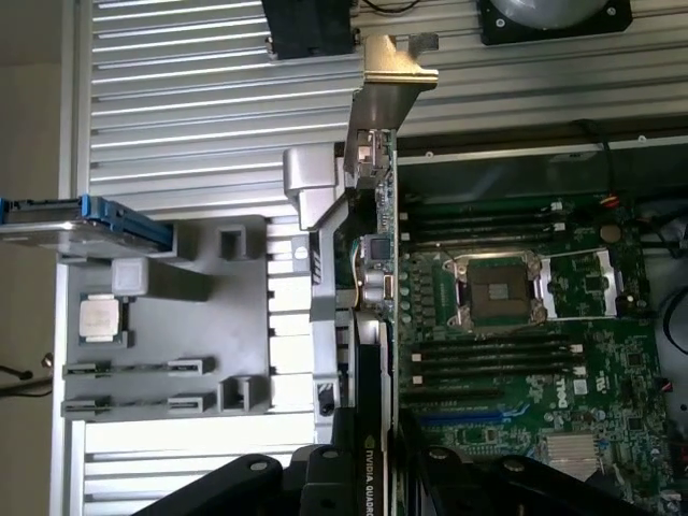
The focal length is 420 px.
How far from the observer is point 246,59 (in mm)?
483

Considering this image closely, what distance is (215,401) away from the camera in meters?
0.432

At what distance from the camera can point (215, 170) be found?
47.2cm

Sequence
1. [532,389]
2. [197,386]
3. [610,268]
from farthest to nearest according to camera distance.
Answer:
[197,386], [532,389], [610,268]

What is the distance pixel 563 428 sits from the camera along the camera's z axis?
0.393 m

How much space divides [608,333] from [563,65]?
11.51 inches

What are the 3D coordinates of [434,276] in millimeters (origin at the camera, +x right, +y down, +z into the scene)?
(91, 14, 419)

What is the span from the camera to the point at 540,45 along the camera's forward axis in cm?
46.6

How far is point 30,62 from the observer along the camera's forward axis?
151.5 cm

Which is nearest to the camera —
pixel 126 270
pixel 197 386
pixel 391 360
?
pixel 391 360

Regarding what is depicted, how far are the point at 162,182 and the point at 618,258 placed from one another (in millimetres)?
484

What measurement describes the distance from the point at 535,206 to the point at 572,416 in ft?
0.665

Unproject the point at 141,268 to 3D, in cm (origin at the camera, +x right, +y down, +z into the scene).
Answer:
(-14.8, 0.4, 31.0)

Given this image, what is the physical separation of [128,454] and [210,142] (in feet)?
1.141

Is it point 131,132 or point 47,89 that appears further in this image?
point 47,89

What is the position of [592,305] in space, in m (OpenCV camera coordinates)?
(0.241, 0.041, 0.405)

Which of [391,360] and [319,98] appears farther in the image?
[319,98]

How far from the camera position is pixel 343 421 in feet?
0.397

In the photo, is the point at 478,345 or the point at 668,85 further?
the point at 668,85

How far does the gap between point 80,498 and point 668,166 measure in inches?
24.72

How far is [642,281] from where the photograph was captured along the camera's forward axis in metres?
0.403

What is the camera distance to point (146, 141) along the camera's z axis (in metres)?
0.482

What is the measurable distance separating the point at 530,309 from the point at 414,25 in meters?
0.339
